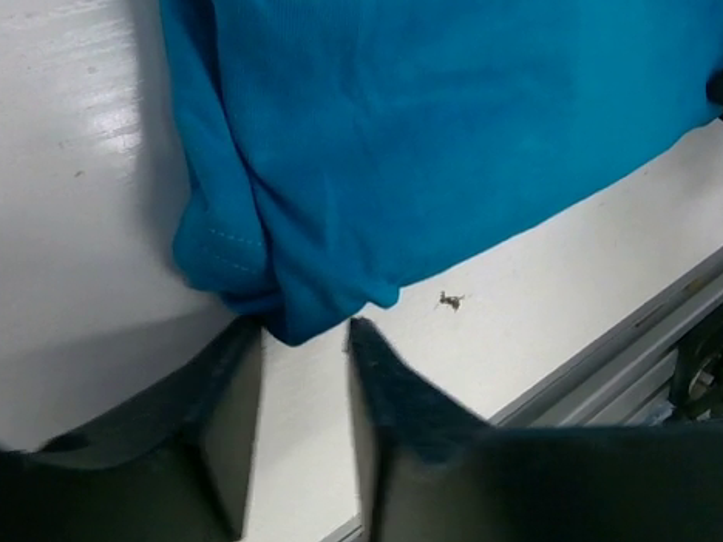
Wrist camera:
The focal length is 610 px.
Find the distance between the spot at (360, 136) and the spot at (504, 193). Give it in cm. Format: JSON
=> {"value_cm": 4.4}
Next, the distance between the spot at (512, 258) and the spot at (447, 300). Give it in cm. Format: JSON
=> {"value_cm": 3.2}
If you measured straight from the spot at (694, 119) to the spot at (560, 74) with a ruler, what would you get, in cm? Format: JSON
=> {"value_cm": 9.4}
I'm trying to tell which is farther from the camera, the spot at (360, 136) or the spot at (694, 119). Format: JSON
=> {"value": "spot at (694, 119)"}
Estimate the camera's range to the spot at (447, 300). Give it in cm. Format: JSON
=> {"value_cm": 20.4}
